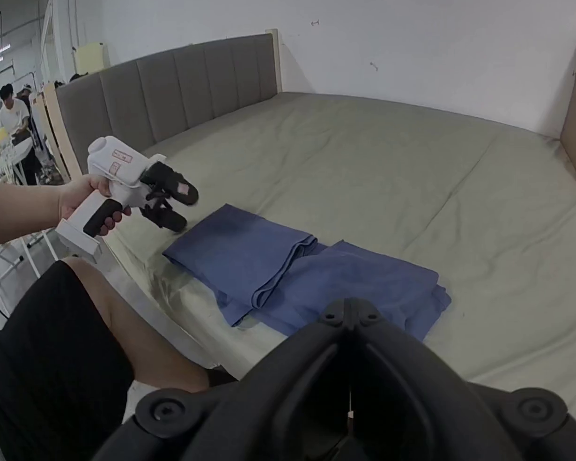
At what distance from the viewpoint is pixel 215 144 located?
855 millimetres

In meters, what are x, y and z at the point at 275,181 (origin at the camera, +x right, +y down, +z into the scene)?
(-0.032, -0.114, 0.615)

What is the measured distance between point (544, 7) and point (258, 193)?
1.239 m

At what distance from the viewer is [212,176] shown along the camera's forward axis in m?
0.679

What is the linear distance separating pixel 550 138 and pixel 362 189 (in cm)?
94.3

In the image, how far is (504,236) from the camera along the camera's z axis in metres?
0.373

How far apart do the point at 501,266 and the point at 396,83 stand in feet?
3.348

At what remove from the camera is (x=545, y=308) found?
254 mm

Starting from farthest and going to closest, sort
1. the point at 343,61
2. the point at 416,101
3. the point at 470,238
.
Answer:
1. the point at 343,61
2. the point at 416,101
3. the point at 470,238

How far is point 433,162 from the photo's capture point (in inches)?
23.52

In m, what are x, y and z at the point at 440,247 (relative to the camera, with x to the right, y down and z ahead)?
(0.249, 0.035, 0.390)

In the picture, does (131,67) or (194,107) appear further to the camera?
(194,107)

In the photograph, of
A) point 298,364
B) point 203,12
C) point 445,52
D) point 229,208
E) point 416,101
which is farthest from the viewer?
point 203,12

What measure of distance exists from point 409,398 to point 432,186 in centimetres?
56.5

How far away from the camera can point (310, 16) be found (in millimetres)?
1049

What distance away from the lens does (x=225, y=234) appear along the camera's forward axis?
1.450 feet

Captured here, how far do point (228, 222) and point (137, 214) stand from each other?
0.281 metres

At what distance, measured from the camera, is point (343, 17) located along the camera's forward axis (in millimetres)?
960

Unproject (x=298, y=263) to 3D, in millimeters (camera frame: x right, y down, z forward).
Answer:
(13, 46, 368)

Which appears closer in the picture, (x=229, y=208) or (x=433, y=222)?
(x=433, y=222)

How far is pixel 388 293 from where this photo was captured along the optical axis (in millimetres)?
316

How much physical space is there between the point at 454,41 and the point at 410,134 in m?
0.527

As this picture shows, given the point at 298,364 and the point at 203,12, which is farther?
the point at 203,12
